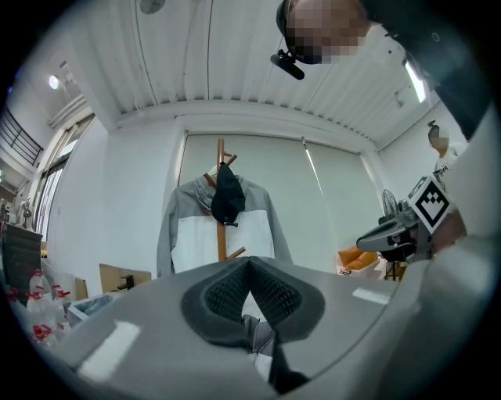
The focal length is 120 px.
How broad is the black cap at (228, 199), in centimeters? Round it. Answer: I'd put it at 12 centimeters.
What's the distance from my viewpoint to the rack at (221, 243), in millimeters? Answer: 426 millimeters, roughly.
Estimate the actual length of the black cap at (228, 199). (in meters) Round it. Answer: I'd say 0.19 meters.
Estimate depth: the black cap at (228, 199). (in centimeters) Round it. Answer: It's 43 centimeters away.
